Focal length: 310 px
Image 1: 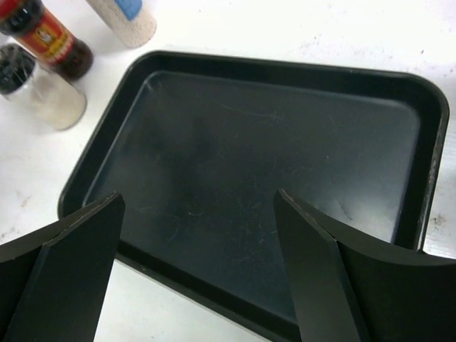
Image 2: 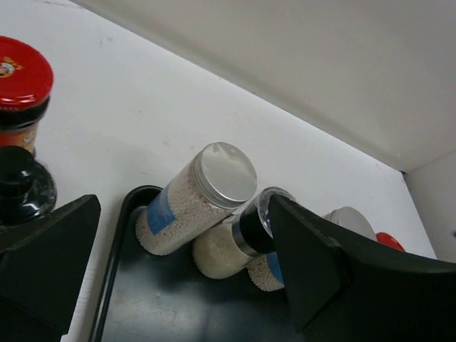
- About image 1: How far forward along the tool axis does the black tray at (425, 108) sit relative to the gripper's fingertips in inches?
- 4.5 inches from the fingertips.
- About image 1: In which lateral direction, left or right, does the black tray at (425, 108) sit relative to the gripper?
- right
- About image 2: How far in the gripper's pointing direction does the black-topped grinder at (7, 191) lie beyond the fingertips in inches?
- About 1.0 inches along the axis.
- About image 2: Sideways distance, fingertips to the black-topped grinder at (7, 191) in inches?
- My estimate is 4.2 inches to the left.
